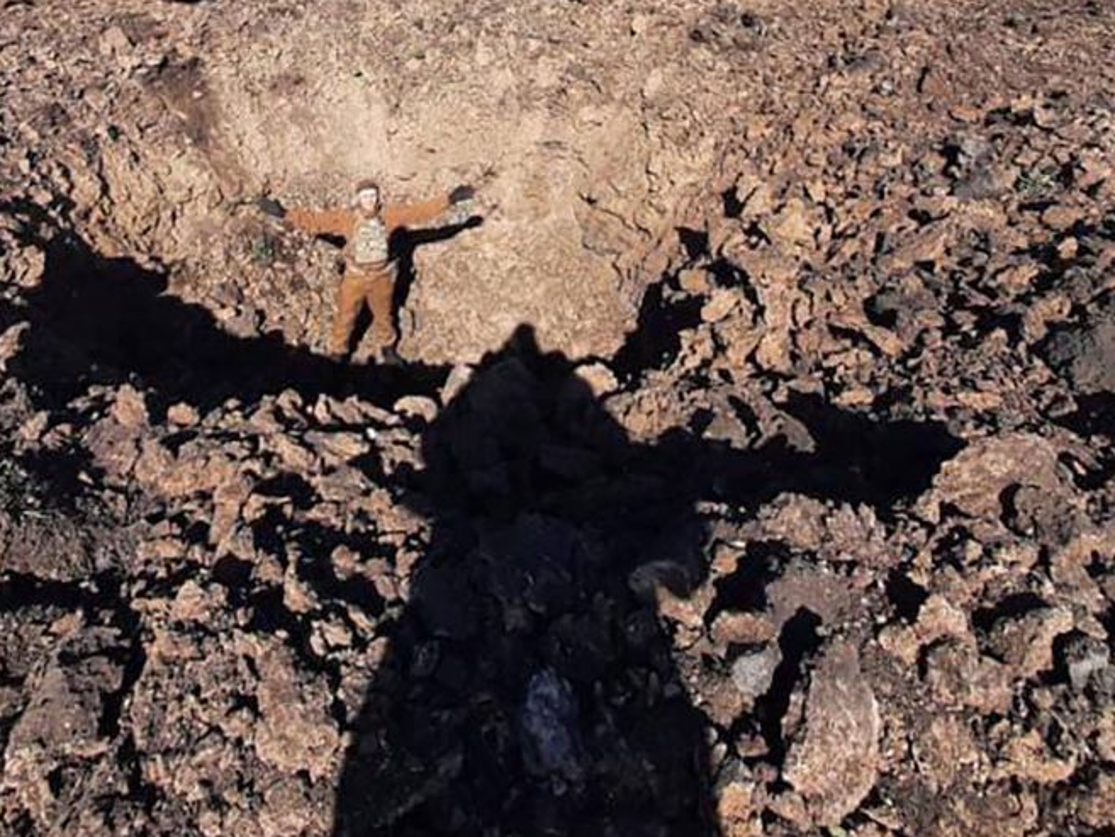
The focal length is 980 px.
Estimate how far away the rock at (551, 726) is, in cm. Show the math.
Endpoints: (548, 667), (556, 782)
True size ≈ 34.5 cm
Apparent size = √((556 - 548)² + (782 - 667)²) = 115 px
Depth = focal length · true size / apparent size = 980 · 34.5 / 115 = 294.0 cm
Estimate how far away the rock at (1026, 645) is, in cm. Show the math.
Endpoints: (991, 631), (1071, 630)
True size ≈ 24.9 cm
Apparent size = √((1071 - 991)² + (631 - 630)²) = 80 px
Depth = focal length · true size / apparent size = 980 · 24.9 / 80 = 305.0 cm
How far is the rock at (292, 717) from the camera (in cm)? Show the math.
Endpoints: (289, 647), (285, 772)
True size ≈ 36.9 cm
Apparent size = √((289 - 285)² + (772 - 647)²) = 125 px
Depth = focal length · true size / apparent size = 980 · 36.9 / 125 = 289.3 cm
